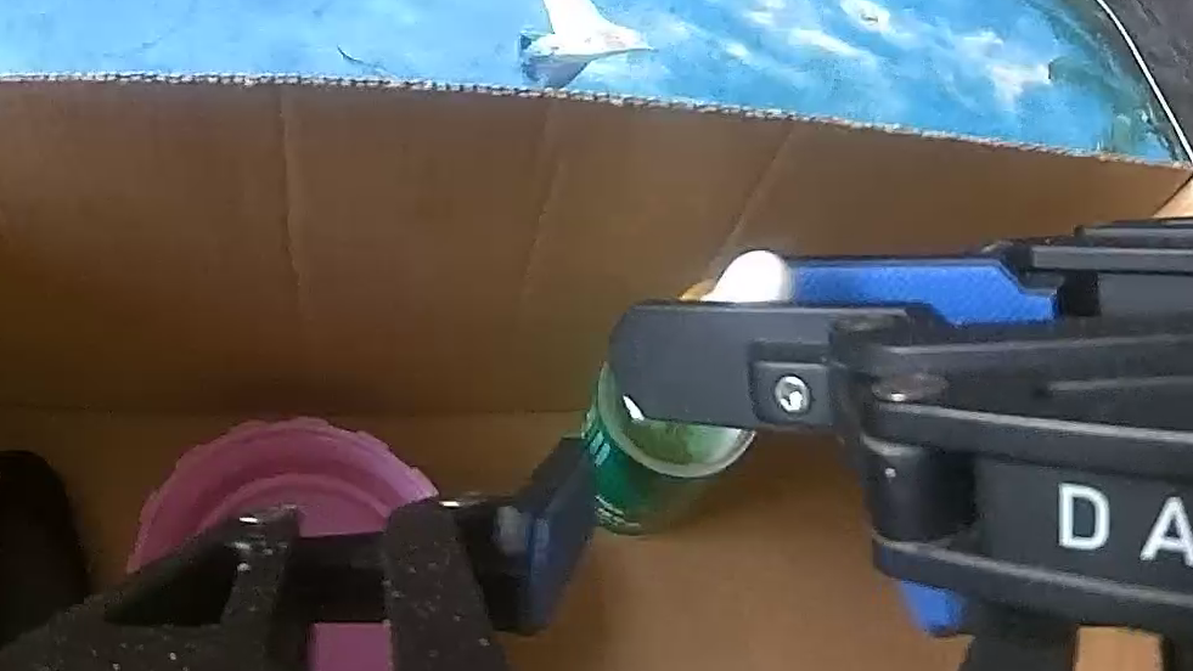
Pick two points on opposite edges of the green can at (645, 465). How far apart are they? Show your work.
Actual size ≈ 2.9 cm
Endpoints: (582, 438), (703, 491)
Size in the image = √((703 − 582)² + (491 − 438)²) = 132 px
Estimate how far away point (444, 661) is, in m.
0.069
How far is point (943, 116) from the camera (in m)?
0.351
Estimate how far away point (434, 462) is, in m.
0.209
